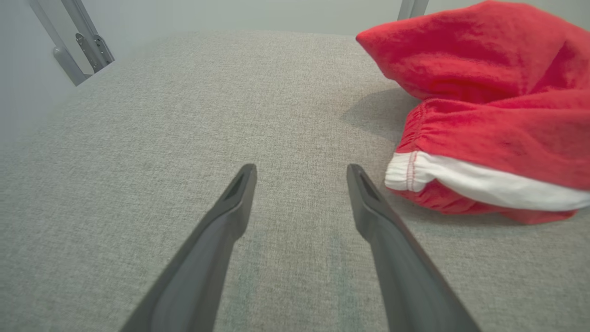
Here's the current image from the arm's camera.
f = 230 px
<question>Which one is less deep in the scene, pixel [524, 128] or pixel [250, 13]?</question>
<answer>pixel [524, 128]</answer>
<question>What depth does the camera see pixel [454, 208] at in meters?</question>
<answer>0.129</answer>
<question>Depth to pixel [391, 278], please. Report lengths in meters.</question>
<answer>0.064</answer>
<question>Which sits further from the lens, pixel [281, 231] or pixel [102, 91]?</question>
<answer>pixel [102, 91]</answer>
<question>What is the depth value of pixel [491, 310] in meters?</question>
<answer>0.114</answer>
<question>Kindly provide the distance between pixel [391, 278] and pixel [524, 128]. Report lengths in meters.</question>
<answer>0.108</answer>
